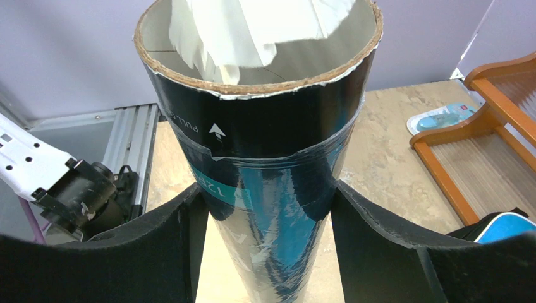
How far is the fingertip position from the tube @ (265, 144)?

0.084 meters

